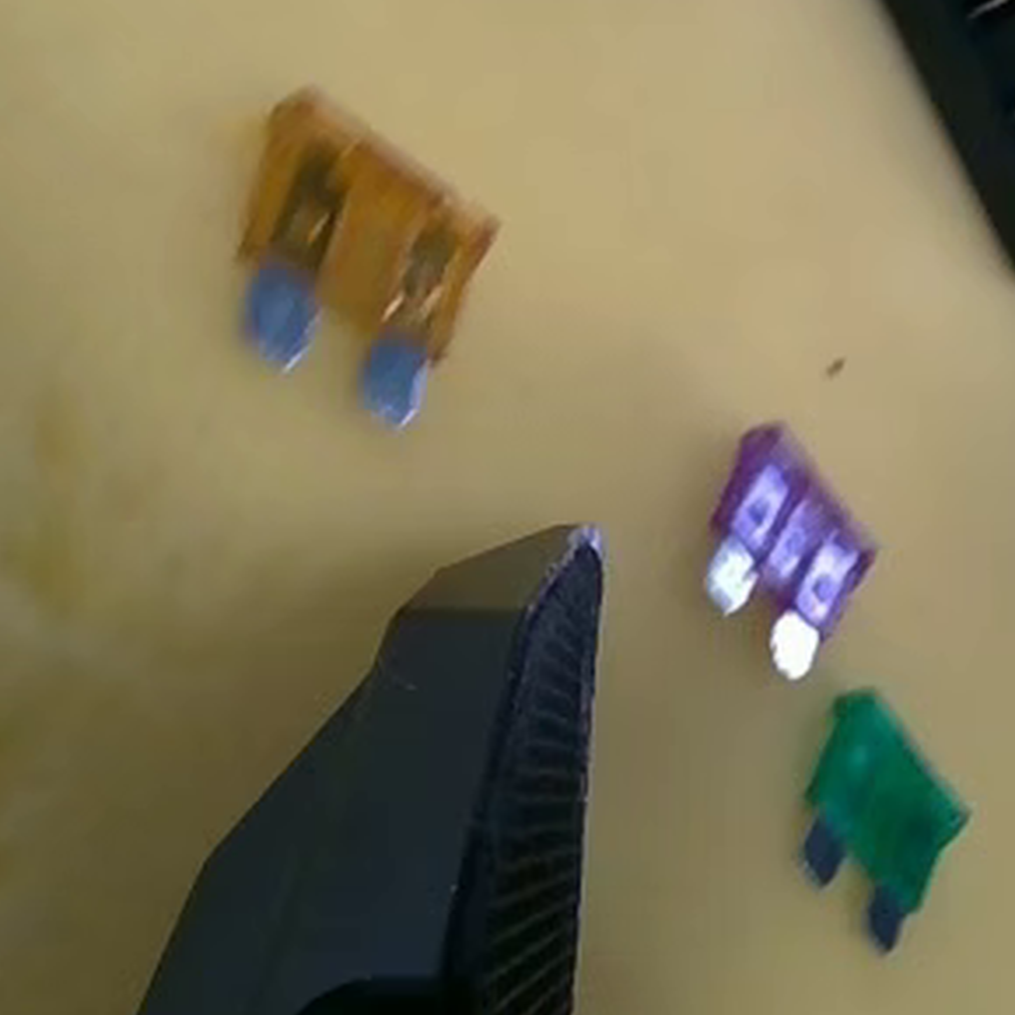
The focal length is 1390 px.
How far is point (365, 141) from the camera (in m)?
0.103
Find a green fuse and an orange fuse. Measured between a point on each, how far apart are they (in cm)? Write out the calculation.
Green fuse: pixel (883, 810), depth ≈ 13.4 cm
Orange fuse: pixel (358, 250), depth ≈ 10.2 cm
Difference across the image ≈ 6.5 cm
Depth difference = 13.4 - 10.2 = 3.2 cm
Straight-line distance = √(difference across the image² + depth difference²) = √(6.5² + 3.2²) = 7.2 cm
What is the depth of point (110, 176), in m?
0.093
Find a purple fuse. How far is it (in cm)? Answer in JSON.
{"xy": [792, 540], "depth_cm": 13.4}
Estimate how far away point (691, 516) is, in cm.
12.7
